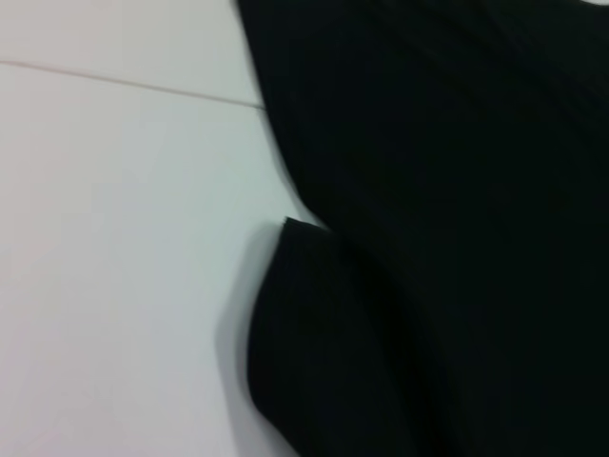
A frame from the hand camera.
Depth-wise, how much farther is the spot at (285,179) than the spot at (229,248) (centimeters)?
About 4.6 centimetres
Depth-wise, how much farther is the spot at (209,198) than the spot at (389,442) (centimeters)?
About 5.3 centimetres
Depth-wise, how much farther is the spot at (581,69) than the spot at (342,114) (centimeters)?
About 17.1 centimetres
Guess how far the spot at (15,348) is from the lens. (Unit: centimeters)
About 19.8 centimetres
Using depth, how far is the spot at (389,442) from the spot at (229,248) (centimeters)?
About 10.6 centimetres
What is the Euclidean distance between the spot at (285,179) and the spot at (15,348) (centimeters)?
About 15.6 centimetres
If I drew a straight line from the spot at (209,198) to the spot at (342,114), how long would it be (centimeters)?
About 12.1 centimetres
